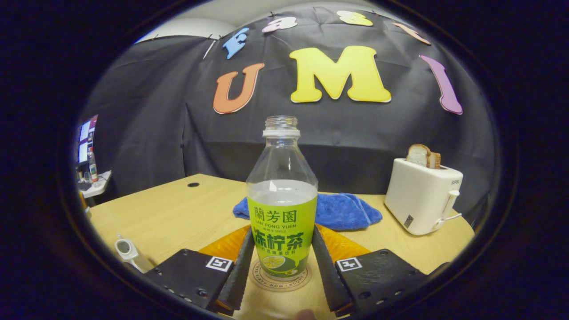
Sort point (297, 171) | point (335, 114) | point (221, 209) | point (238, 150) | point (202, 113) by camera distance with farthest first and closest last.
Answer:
point (202, 113), point (238, 150), point (335, 114), point (221, 209), point (297, 171)

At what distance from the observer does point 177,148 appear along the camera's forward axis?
0.76m

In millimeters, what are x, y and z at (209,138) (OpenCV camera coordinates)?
(-416, -151, 676)

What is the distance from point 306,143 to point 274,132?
0.37 meters

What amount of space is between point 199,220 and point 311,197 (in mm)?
329

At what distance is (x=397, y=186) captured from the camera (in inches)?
11.48

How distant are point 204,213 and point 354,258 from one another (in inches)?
15.12

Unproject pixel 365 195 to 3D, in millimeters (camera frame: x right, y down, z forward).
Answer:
(279, 127, 433)

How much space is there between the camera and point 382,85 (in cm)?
32.0

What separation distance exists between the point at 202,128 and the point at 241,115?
322mm

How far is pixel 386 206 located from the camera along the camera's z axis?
0.34 m

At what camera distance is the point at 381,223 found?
0.877 ft

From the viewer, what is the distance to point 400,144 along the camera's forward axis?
0.33 metres

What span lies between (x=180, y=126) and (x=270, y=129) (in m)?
1.01

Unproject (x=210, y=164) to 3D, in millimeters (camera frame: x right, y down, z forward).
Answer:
(-422, 7, 712)

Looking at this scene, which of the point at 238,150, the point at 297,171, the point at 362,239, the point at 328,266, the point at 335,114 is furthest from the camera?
the point at 238,150

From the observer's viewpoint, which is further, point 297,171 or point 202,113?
point 202,113

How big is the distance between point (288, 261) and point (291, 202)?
0.242ft

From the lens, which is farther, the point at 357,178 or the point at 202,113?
the point at 202,113

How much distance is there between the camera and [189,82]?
28.81 inches

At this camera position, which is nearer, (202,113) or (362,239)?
(362,239)

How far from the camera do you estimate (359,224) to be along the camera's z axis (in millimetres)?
262

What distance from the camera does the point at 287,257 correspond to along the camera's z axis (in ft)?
0.33
